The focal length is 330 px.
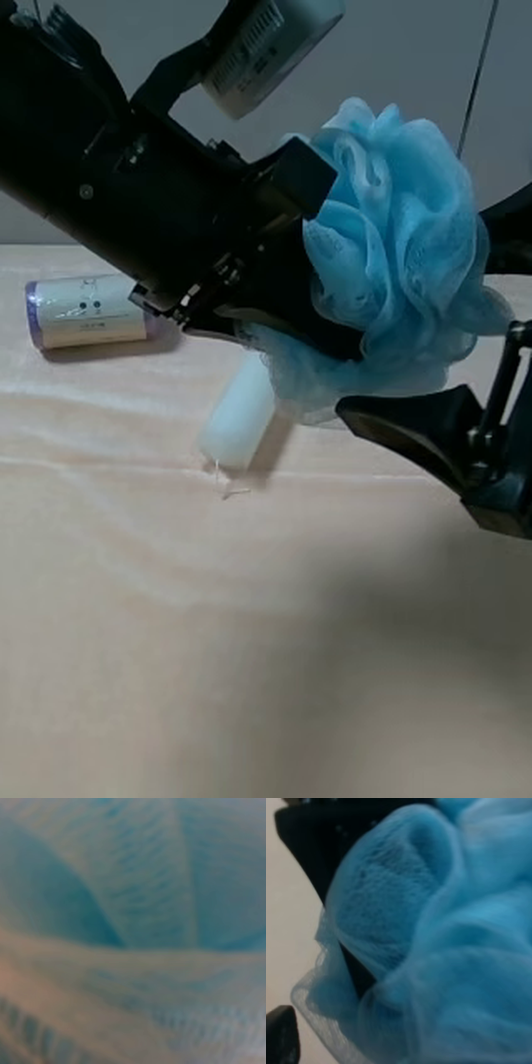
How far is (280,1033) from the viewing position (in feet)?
0.34

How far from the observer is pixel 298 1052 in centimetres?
11.8

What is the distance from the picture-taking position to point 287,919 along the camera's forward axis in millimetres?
428

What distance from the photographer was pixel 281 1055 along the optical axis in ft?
0.34

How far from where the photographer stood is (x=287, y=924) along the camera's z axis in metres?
0.42
